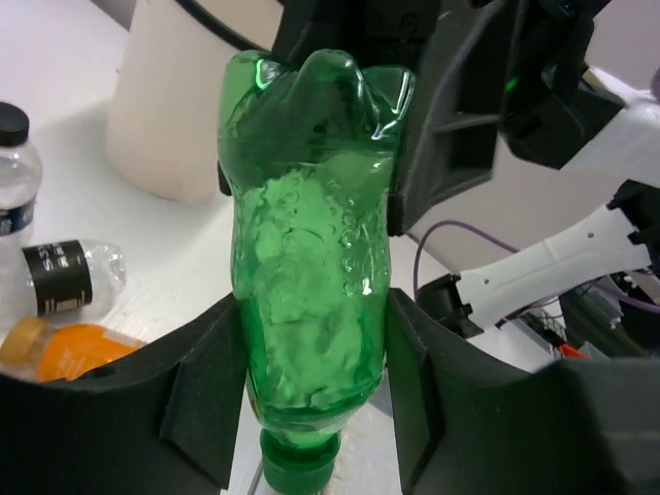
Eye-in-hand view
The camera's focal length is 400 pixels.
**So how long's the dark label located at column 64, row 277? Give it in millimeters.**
Roughly 60mm.

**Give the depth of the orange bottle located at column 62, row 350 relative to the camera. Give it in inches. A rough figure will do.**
Roughly 12in.

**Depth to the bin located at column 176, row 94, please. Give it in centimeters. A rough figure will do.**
Roughly 41cm.

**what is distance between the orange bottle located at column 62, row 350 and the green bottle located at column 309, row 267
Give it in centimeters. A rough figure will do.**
Roughly 30cm.

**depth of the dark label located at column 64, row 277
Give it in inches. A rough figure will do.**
Roughly 13in.

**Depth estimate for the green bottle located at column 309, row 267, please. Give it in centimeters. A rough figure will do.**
Roughly 11cm.

